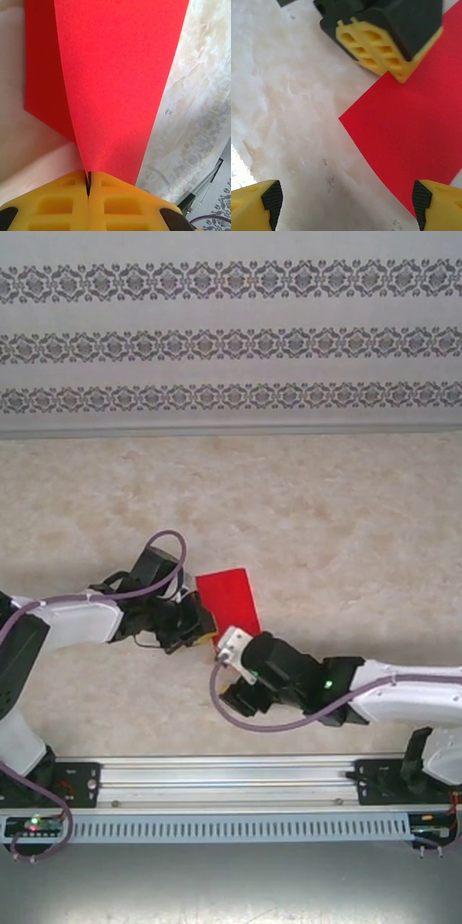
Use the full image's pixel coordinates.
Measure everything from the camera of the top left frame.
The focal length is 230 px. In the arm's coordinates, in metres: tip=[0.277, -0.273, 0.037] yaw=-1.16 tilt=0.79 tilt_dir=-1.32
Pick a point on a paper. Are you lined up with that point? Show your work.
Paper: at (125, 63)
Going straight down, the gripper lands at: (54, 154)
Error right in the picture ≈ 0.045 m
Error up in the picture ≈ 0.033 m
Picture right, in the arm's axes = (cos(yaw), sin(yaw)) = (cos(-1.16), sin(-1.16)) = (0.399, -0.917)
Picture up, in the arm's axes = (-sin(yaw), cos(yaw)) = (0.917, 0.399)
Move = error right × picture right + error up × picture up = 0.045 × (0.399, -0.917) + 0.033 × (0.917, 0.399) = (0.048, -0.028) m
Target = tip + move = (0.277, -0.273) + (0.048, -0.028) = (0.325, -0.301) m
Length of the move = √(0.048² + (-0.028)²) = 0.056 m
Lined up (within 0.02 m)? 0.056 ≥ 0.02, so no
